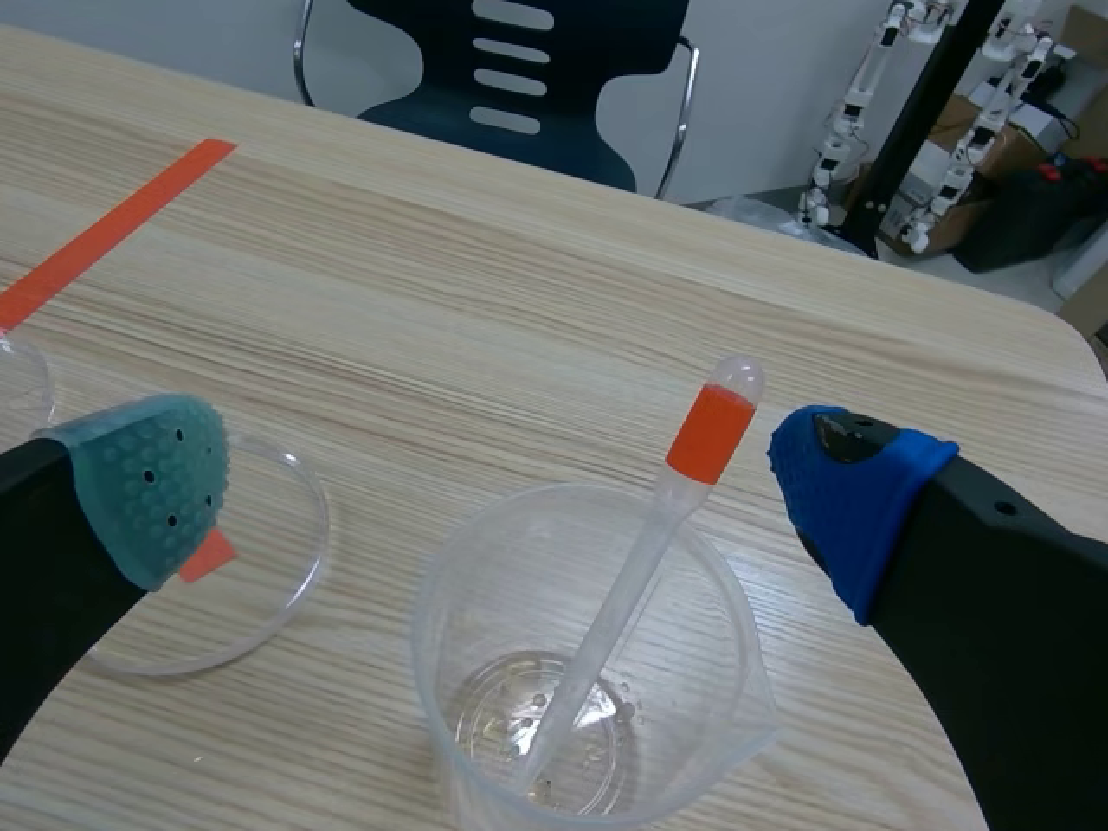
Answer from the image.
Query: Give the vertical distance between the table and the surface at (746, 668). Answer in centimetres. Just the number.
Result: 9.0
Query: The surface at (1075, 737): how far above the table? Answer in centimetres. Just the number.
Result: 17.3
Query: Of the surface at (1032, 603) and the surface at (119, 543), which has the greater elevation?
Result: surface at (1032, 603)
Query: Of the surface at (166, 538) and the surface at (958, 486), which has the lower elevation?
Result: surface at (166, 538)
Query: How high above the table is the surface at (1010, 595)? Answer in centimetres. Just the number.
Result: 17.6
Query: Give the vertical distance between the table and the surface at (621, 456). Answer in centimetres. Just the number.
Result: 0.0
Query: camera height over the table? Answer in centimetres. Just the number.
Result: 23.4
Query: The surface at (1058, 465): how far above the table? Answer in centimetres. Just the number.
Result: 0.0
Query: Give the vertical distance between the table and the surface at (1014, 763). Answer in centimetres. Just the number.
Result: 16.4
